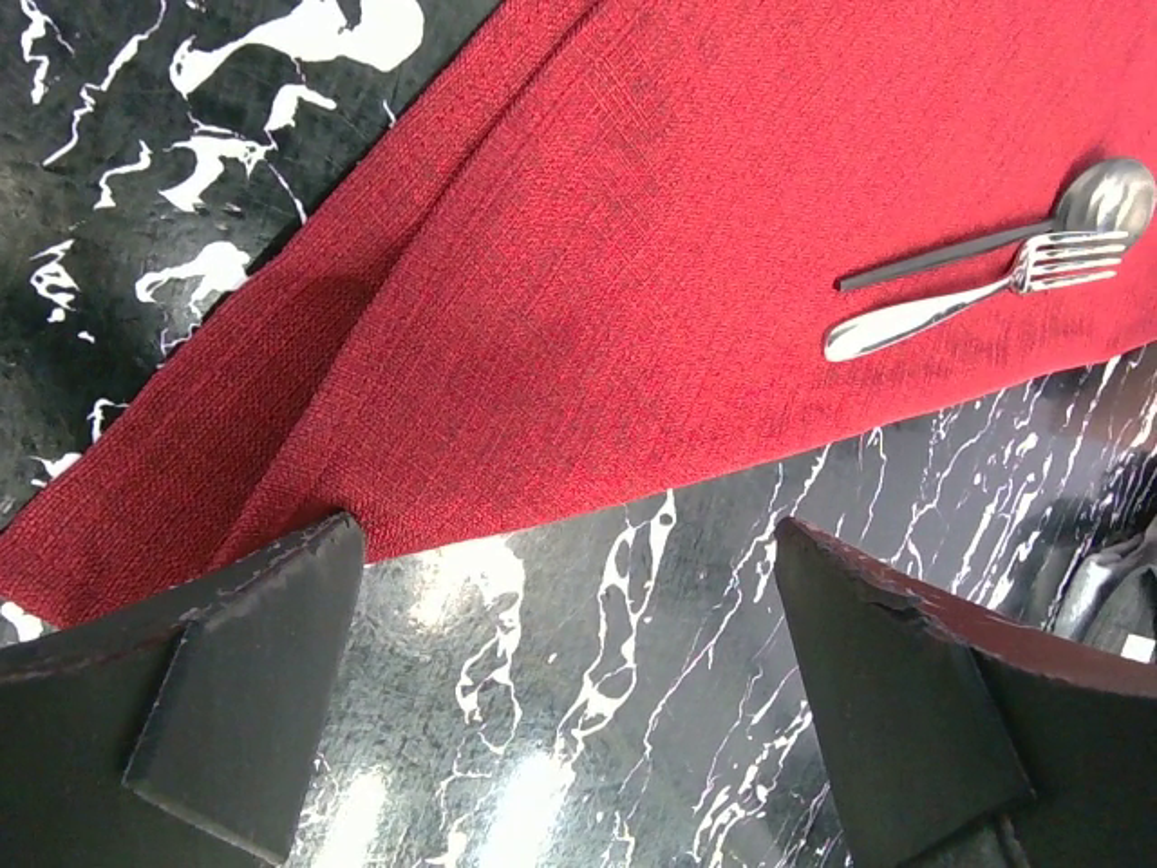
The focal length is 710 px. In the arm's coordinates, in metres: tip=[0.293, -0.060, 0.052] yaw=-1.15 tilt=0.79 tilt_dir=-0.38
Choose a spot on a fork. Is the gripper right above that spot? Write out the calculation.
Fork: pixel (1054, 261)
Going straight down, the gripper lands at: (491, 479)
Gap right in the picture ≈ 0.299 m
Gap up in the picture ≈ 0.041 m
Picture right, in the arm's axes = (cos(yaw), sin(yaw)) = (cos(-1.15), sin(-1.15)) = (0.408, -0.913)
Picture up, in the arm's axes = (-sin(yaw), cos(yaw)) = (0.913, 0.408)
Move = gap right * picture right + gap up * picture up = 0.299 * (0.408, -0.913) + 0.041 * (0.913, 0.408) = (0.159, -0.256) m
New position = tip + move = (0.293, -0.060) + (0.159, -0.256) = (0.452, -0.316) m
Length of the move = sqrt(0.159^2 + (-0.256)^2) = 0.301 m
Lined up (within 0.02 m)? 0.301 >= 0.02, so no
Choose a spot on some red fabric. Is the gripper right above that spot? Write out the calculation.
Red fabric: pixel (561, 306)
Going straight down, the gripper lands at: (491, 479)
Gap right in the picture ≈ 0.022 m
Gap up in the picture ≈ 0.040 m
Picture right, in the arm's axes = (cos(yaw), sin(yaw)) = (cos(-1.15), sin(-1.15)) = (0.408, -0.913)
Picture up, in the arm's axes = (-sin(yaw), cos(yaw)) = (0.913, 0.408)
Move = gap right * picture right + gap up * picture up = 0.022 * (0.408, -0.913) + 0.040 * (0.913, 0.408) = (0.045, -0.004) m
New position = tip + move = (0.293, -0.060) + (0.045, -0.004) = (0.338, -0.064) m
Length of the move = sqrt(0.045^2 + (-0.004)^2) = 0.045 m
Lined up (within 0.02 m)? 0.045 >= 0.02, so no
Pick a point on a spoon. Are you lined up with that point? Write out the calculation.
Spoon: pixel (1110, 194)
Going straight down, the gripper lands at: (491, 479)
Gap right in the picture ≈ 0.310 m
Gap up in the picture ≈ 0.071 m
Picture right, in the arm's axes = (cos(yaw), sin(yaw)) = (cos(-1.15), sin(-1.15)) = (0.408, -0.913)
Picture up, in the arm's axes = (-sin(yaw), cos(yaw)) = (0.913, 0.408)
Move = gap right * picture right + gap up * picture up = 0.310 * (0.408, -0.913) + 0.071 * (0.913, 0.408) = (0.191, -0.254) m
New position = tip + move = (0.293, -0.060) + (0.191, -0.254) = (0.484, -0.314) m
Length of the move = sqrt(0.191^2 + (-0.254)^2) = 0.318 m
Lined up (within 0.02 m)? 0.318 >= 0.02, so no
